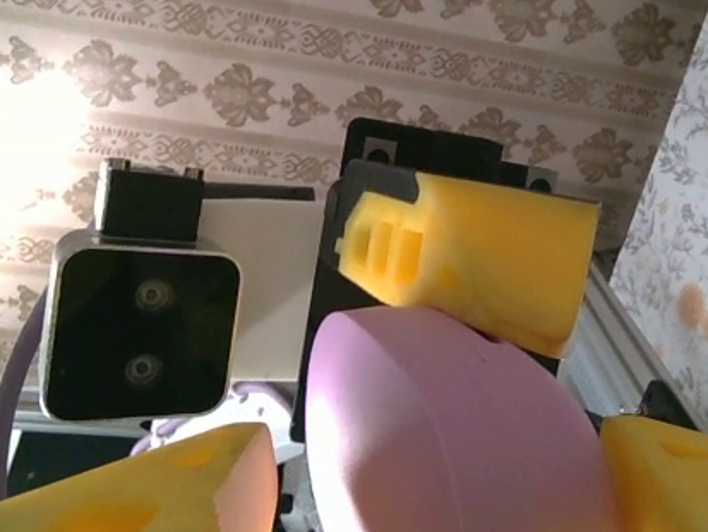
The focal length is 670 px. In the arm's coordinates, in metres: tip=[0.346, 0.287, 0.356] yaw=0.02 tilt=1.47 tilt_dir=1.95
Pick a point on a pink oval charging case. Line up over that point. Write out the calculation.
Pink oval charging case: pixel (460, 472)
Where the gripper would land: (436, 448)
Gap right in the image: about 0.014 m
Gap up in the image: about -0.009 m
Image right, in the arm's axes = (cos(yaw), sin(yaw)) = (cos(0.02), sin(0.02)) = (1.000, 0.020)
Image up, in the arm's axes = (-sin(yaw), cos(yaw)) = (-0.020, 1.000)
Move = gap right * image right + gap up * image up = 0.014 * (1.000, 0.020) + (-0.009) * (-0.020, 1.000) = (0.014, -0.009) m
Goal = tip + move = (0.346, 0.287) + (0.014, -0.009) = (0.360, 0.278) m
Distance to move = sqrt(0.014^2 + (-0.009)^2) = 0.017 m
Lined up already (within 0.02 m)? 0.017 < 0.02, so yes
